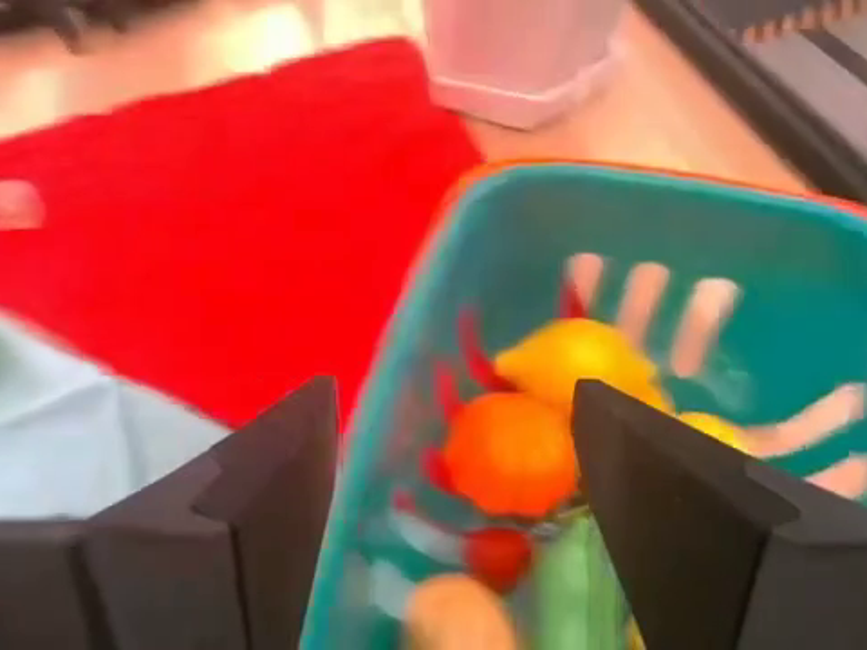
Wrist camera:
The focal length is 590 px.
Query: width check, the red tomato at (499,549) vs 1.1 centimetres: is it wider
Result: Yes
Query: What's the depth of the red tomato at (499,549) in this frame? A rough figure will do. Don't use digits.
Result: Twenty-three centimetres
